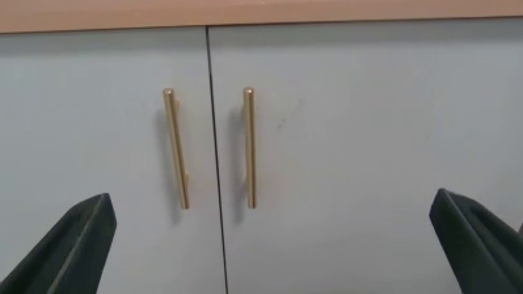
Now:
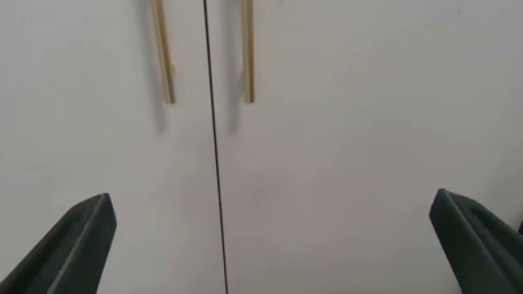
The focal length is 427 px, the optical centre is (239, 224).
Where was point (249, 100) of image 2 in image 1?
[252, 206]
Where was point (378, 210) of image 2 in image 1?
[364, 281]
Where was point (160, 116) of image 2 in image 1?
[175, 212]
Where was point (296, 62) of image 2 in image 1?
[292, 172]
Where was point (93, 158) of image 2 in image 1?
[116, 242]
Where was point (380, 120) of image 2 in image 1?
[365, 213]
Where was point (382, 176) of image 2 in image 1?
[367, 255]
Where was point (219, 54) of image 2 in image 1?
[226, 166]
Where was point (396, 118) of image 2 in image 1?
[378, 212]
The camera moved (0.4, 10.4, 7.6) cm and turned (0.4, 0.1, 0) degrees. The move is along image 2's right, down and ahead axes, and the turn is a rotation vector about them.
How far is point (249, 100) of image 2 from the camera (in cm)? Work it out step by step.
Match in image 1: (252, 206)
Lens distortion: small
Corrected for the turn = (252, 206) rotated by (-0.4, -0.1, 0) degrees = (251, 209)
Disparity in y = 209 − 100 = 109 px
Pixels from centre = 209 − 224 = -15 px
Depth = (focal length × move down − pixels from centre × move ahead) ÷ disparity = (427 × 10.4 − (-15) × 7.6) ÷ 109 = (4440.8 − (-114)) ÷ 109 = 4554.8 ÷ 109 = 41.8 cm
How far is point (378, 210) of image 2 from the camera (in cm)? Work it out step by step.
Match in image 1: (364, 281)
Lens distortion: small
Corrected for the turn = (364, 281) rotated by (-0.4, -0.1, 0) degrees = (363, 284)
Disparity in y = 284 − 210 = 74 px
Pixels from centre = 284 − 224 = 60 px
Depth = (focal length × move down − pixels from centre × move ahead) ÷ disparity = (427 × 10.4 − 60 × 7.6) ÷ 74 = (4440.8 − 456) ÷ 74 = 3984.8 ÷ 74 = 53.8 cm
